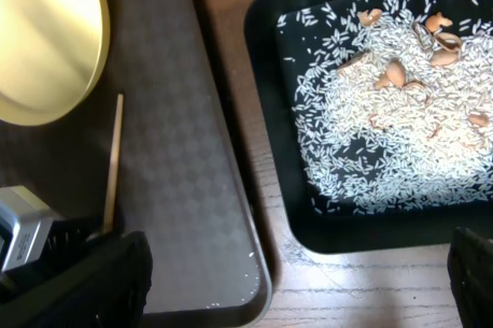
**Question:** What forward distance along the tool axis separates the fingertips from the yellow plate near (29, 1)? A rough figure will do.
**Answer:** About 26 centimetres

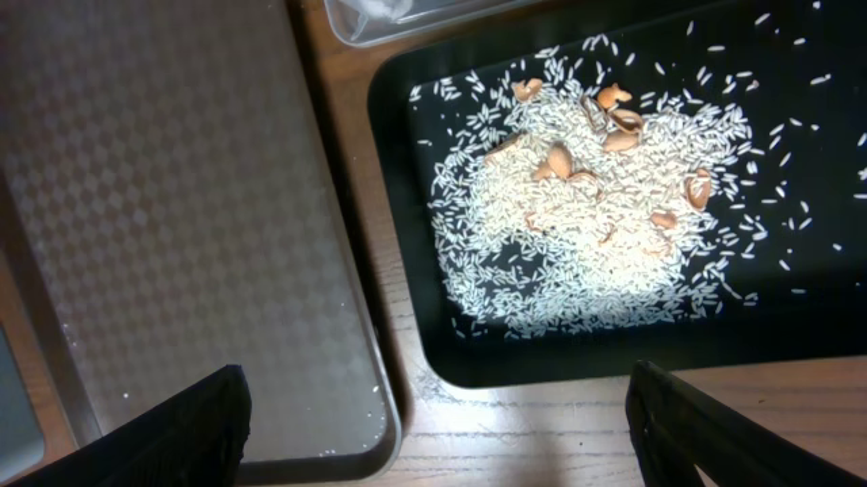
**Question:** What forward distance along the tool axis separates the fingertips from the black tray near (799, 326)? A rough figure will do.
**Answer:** About 12 centimetres

